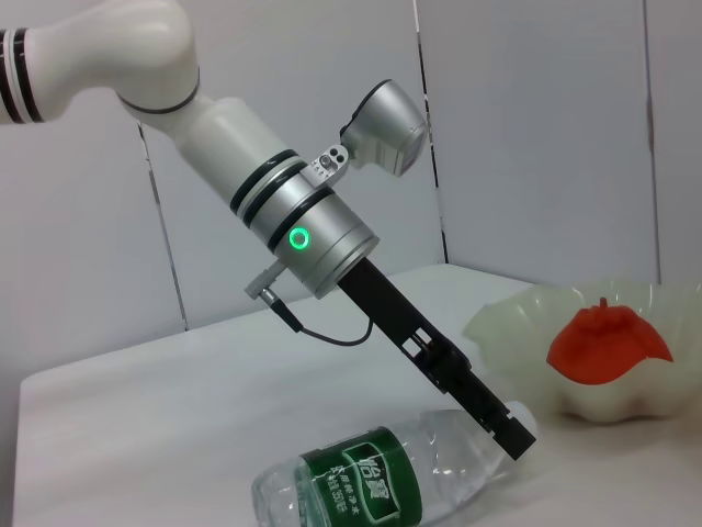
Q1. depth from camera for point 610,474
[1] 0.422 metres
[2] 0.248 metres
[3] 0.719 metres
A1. 1

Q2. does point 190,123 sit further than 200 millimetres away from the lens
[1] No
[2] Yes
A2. 2

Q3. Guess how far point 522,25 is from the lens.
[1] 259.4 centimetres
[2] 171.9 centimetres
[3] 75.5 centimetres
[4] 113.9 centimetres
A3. 3

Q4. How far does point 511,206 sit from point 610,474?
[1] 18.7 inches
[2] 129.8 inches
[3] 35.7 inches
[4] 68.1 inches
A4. 1

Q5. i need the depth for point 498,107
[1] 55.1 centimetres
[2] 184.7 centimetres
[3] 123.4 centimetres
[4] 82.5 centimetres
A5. 4

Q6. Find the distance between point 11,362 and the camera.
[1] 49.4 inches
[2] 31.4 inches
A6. 2

